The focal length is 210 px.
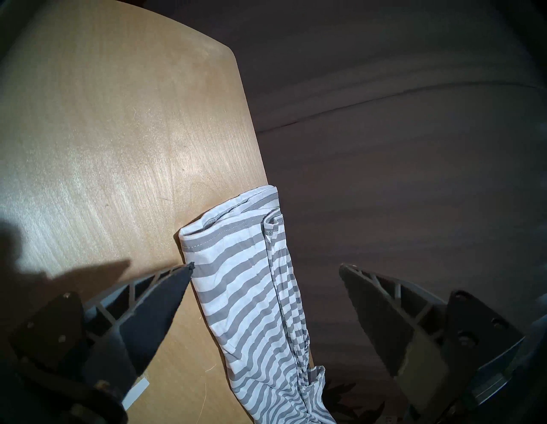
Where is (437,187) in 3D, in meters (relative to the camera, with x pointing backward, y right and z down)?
(-0.727, 0.649, -0.089)

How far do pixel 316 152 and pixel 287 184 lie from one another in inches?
7.61

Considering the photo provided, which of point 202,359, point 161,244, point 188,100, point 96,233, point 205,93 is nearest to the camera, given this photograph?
point 96,233

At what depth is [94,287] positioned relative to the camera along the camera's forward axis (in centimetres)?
13.3

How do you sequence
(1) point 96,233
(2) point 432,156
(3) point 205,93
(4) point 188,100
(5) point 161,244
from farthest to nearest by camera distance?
(2) point 432,156 > (3) point 205,93 > (4) point 188,100 > (5) point 161,244 > (1) point 96,233

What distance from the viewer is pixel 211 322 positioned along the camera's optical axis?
228 millimetres

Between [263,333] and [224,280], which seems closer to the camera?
[224,280]

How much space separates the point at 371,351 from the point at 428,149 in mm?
1092

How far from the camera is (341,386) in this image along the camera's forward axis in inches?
44.27

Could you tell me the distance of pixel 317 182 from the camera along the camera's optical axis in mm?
907

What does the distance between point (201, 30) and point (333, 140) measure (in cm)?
82.2

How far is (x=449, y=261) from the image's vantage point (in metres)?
0.778

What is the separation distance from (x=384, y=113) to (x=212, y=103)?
713 millimetres

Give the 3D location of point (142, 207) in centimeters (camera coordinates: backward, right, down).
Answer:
(-17.9, -11.5, -0.3)

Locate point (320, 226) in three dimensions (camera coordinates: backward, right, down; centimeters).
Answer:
(-96.2, 23.8, 7.2)

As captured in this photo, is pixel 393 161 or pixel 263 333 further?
pixel 393 161

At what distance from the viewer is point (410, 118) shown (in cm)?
69.9

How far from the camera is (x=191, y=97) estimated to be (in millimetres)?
247

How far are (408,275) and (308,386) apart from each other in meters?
0.702

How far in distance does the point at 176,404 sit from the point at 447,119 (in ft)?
3.385

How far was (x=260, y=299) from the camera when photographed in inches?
13.03

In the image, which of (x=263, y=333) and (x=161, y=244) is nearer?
(x=161, y=244)

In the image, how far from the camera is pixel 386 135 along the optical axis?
0.751 meters
